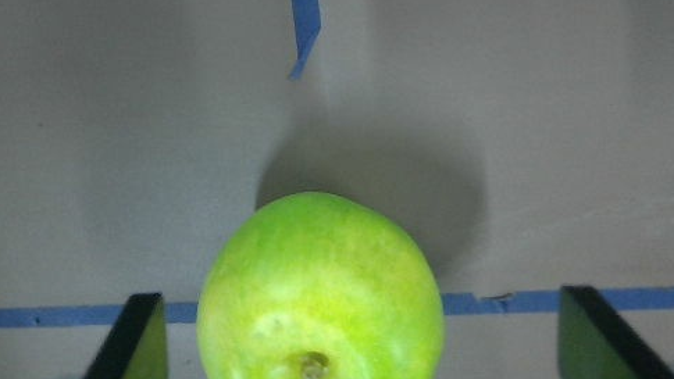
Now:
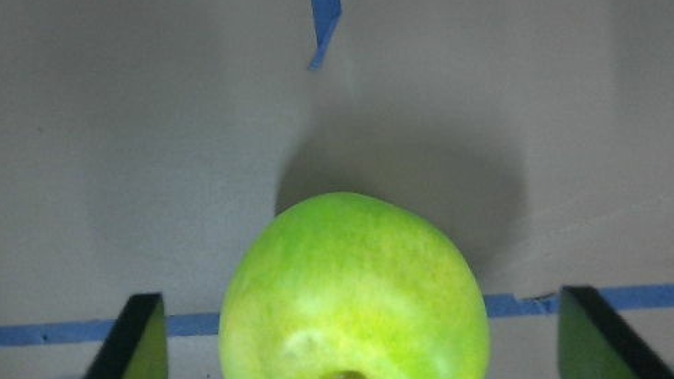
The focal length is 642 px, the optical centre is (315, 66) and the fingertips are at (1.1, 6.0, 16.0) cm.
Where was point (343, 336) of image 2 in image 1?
[307, 319]
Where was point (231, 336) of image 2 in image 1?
[208, 318]
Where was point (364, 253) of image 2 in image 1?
[330, 245]
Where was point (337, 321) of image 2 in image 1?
[302, 305]
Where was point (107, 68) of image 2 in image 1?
[104, 69]
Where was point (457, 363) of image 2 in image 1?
[410, 347]
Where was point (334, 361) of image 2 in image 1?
[299, 342]
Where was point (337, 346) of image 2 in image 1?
[301, 328]
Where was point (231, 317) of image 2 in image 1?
[208, 300]
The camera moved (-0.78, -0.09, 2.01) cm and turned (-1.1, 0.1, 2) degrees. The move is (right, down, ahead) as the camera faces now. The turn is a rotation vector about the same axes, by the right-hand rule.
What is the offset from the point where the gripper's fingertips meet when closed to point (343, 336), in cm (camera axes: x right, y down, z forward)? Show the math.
In image 1: (307, 319)
Lens distortion: small
With the camera's turn undone = (307, 319) rotated by (1.1, -0.1, -2) degrees = (314, 305)
Disparity in y = 305 - 336 = -31 px
Pixels from centre = 305 - 66 = 239 px
Depth = (focal length · move down - pixels from centre · move ahead) / disparity = (642 · (-0.09) - 239 · 2.01) / (-31) = (-57.78 - 480.39) / (-31) = -538.17 / (-31) = 17.4 cm
Right of the camera = (x - centre x) · depth / focal length = (343 - 315) · 17.4 / 642 = 0.8 cm
Down from the camera = (y - centre y) · depth / focal length = (336 - 66) · 17.4 / 642 = 7.3 cm
Offset = (right, down, depth) - fingertips = (0.8, 7.3, 17.4) - (1.1, 6.0, 16.0) = (-0.3, 1.3, 1.4) cm
Between the fingers? maybe
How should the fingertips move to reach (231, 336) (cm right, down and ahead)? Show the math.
In image 1: (208, 318)
Lens distortion: small
With the camera's turn undone = (208, 318) rotated by (1.1, -0.1, -2) degrees = (216, 308)
Disparity in y = 308 - 336 = -28 px
Pixels from centre = 308 - 66 = 242 px
Depth = (focal length · move down - pixels from centre · move ahead) / disparity = (642 · (-0.09) - 242 · 2.01) / (-28) = (-57.78 - 486.42) / (-28) = -544.2 / (-28) = 19.4 cm
Right of the camera = (x - centre x) · depth / focal length = (231 - 315) · 19.4 / 642 = -2.5 cm
Down from the camera = (y - centre y) · depth / focal length = (336 - 66) · 19.4 / 642 = 8.2 cm
Offset = (right, down, depth) - fingertips = (-2.5, 8.2, 19.4) - (1.1, 6.0, 16.0) = (-3.6, 2.2, 3.4) cm
Between the fingers? no
